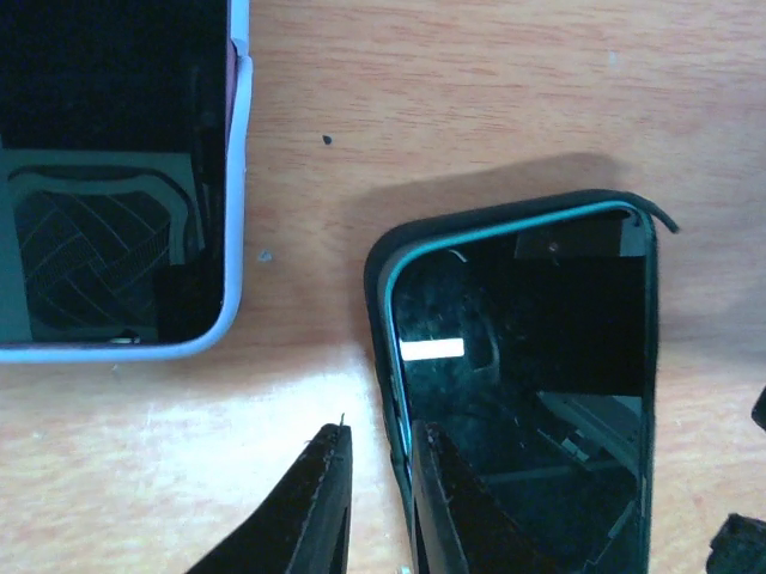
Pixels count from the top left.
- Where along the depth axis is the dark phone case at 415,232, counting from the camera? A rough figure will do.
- 110 millimeters
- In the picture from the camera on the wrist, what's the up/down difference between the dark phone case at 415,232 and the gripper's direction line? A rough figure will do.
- 35 millimeters up
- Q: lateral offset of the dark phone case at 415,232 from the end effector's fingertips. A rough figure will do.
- 7 millimeters to the right
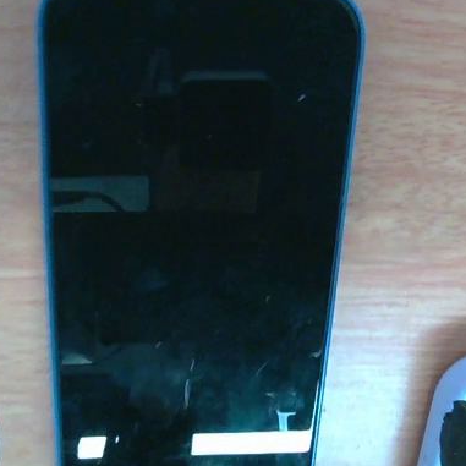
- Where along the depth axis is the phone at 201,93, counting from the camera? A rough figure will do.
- 109 millimeters
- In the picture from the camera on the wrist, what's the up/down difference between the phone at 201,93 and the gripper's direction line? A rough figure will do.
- 58 millimeters up
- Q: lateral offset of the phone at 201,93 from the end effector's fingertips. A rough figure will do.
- 4 millimeters to the left
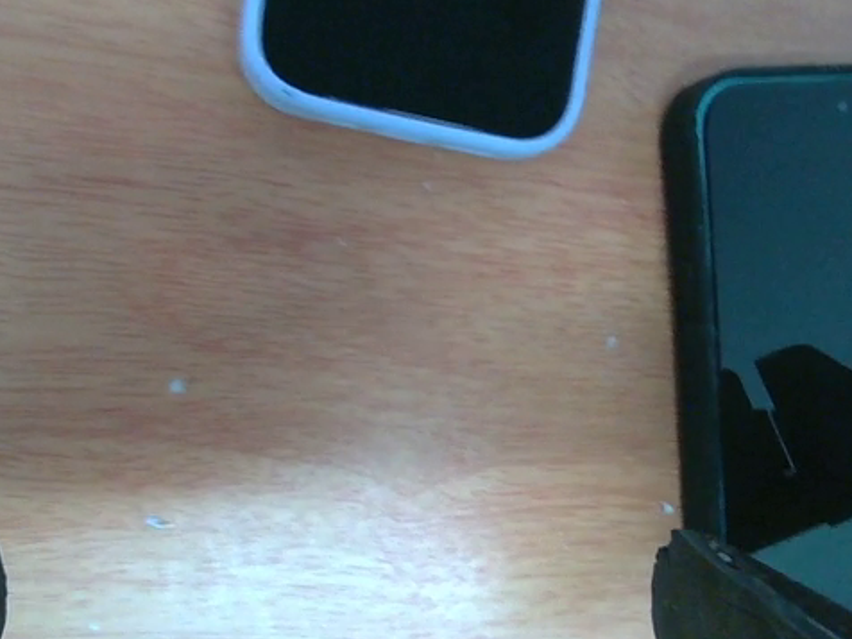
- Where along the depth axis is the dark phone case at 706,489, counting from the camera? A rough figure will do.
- 172 millimeters
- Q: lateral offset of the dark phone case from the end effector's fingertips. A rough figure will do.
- 93 millimeters to the right
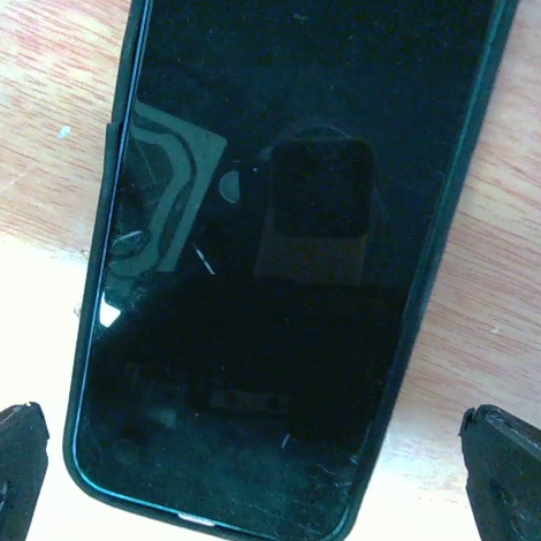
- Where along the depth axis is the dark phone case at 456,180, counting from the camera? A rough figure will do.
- 94 millimeters
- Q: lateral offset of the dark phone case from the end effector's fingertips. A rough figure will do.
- 42 millimeters to the right
